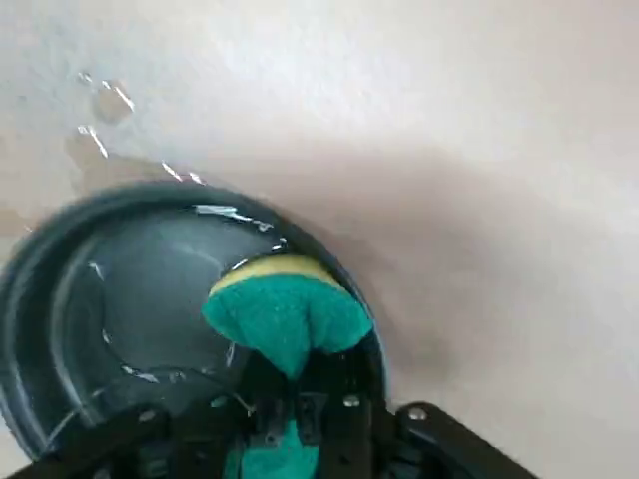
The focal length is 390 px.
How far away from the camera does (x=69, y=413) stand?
0.18m

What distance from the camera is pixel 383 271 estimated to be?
0.17 metres

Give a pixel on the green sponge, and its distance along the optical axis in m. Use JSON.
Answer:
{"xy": [285, 315], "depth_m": 0.132}

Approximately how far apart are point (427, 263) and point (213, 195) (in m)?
0.09

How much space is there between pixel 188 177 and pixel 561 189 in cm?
15.2

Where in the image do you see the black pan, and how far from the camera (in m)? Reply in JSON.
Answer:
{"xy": [120, 308], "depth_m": 0.179}

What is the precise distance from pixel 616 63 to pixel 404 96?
0.08 meters

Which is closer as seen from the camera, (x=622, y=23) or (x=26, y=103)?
(x=622, y=23)

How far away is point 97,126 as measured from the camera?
161mm

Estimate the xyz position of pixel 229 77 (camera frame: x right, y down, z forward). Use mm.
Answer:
(-37, -66, 152)

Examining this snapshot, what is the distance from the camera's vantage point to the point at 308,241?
145mm

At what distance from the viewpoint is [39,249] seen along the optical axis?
0.15m

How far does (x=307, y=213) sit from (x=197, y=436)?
0.10 m

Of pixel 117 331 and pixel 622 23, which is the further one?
pixel 117 331

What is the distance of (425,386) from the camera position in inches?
6.95

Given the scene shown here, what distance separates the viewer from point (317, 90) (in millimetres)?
150

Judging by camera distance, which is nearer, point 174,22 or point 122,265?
point 174,22

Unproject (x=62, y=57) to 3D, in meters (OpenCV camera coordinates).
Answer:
(-0.106, -0.076, 0.156)

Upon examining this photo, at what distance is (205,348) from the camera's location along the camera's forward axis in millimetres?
180
